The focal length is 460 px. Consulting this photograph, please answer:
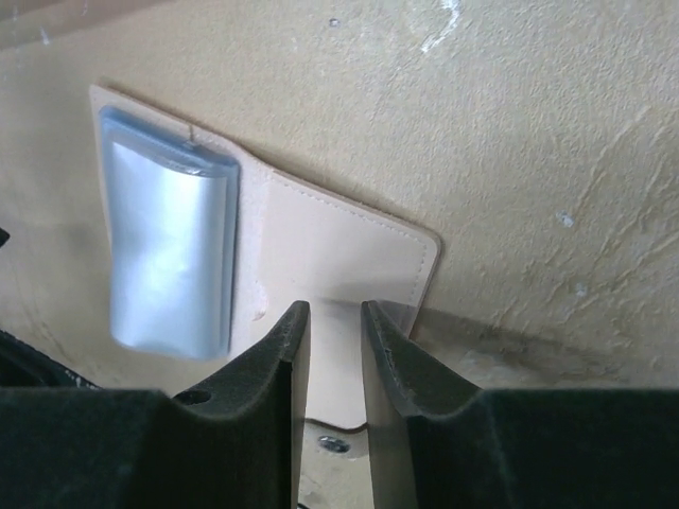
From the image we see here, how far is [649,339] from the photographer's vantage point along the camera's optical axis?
0.367 ft

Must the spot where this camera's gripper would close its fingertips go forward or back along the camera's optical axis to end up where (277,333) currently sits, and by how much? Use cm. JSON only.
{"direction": "back", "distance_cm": 3.8}

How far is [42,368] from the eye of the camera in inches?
15.12

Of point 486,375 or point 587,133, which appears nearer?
point 587,133

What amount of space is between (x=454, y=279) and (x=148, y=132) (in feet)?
0.425

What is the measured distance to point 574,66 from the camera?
0.099 meters

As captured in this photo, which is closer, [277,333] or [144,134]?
[277,333]

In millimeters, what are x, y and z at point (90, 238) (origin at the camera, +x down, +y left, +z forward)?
(-9, 137, 252)

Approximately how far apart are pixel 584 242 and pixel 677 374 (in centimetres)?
4.0

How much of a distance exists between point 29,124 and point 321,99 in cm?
18.9

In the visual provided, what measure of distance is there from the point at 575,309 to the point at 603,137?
0.044m

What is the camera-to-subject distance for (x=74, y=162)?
0.230 meters

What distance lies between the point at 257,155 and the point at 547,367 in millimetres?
114

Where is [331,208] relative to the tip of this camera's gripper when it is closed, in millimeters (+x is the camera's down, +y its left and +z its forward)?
(-33, 1, 0)

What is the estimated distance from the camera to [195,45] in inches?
6.12

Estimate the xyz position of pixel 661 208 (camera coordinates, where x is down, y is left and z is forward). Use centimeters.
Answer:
(-1.0, -7.0, 10.0)

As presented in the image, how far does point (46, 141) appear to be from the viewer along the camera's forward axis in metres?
0.238

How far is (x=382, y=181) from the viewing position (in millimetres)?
136

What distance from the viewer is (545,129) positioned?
0.350 feet

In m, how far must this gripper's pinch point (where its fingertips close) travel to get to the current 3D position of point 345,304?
0.013

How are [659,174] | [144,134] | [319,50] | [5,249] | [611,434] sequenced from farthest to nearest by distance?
[5,249], [144,134], [319,50], [659,174], [611,434]

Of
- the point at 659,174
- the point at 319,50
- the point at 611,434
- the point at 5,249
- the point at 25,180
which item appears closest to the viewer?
the point at 611,434

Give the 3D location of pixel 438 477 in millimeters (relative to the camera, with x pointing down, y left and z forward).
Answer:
(25, -11, 51)

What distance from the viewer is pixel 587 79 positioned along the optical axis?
0.098 meters

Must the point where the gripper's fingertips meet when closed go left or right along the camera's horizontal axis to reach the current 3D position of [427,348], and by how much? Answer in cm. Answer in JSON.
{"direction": "right", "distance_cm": 3.0}

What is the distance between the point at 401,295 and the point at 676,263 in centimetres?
7.3

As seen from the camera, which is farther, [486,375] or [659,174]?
[486,375]
